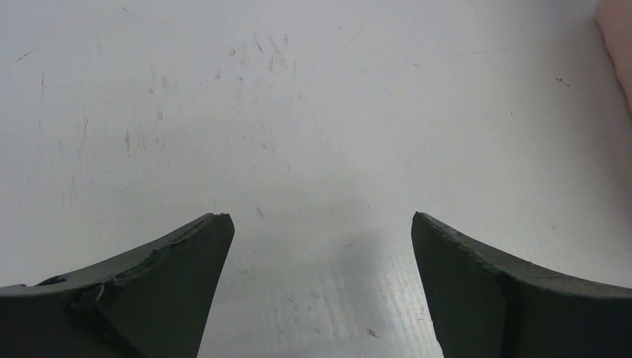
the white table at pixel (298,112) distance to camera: 8.6 inches
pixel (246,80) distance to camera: 8.9 inches
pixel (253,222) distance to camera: 7.6 inches
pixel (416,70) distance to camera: 9.2 inches
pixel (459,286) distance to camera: 4.0 inches
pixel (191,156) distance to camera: 8.1 inches
